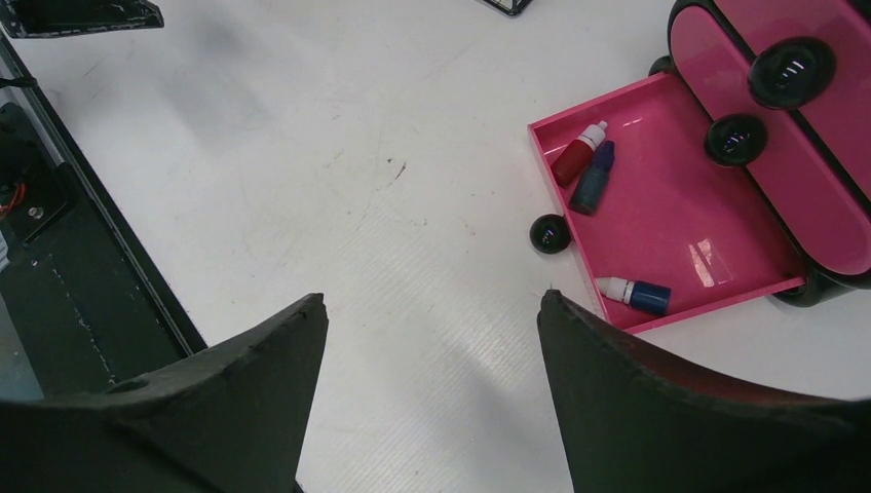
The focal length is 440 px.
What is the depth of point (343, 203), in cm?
40.4
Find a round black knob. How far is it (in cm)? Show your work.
Location: (793, 67)
Endpoints: (777, 43), (807, 102)
Size in pixels = √((807 − 777)² + (102 − 43)²) = 66 px
Real size ≈ 2.9 cm
Distance = focal length × real size / size in pixels = 440 × 2.9 / 66 = 19.3 cm
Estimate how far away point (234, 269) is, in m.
0.41
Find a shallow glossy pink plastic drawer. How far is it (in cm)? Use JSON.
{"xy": [684, 233], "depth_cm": 32.1}
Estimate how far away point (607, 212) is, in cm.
34.1
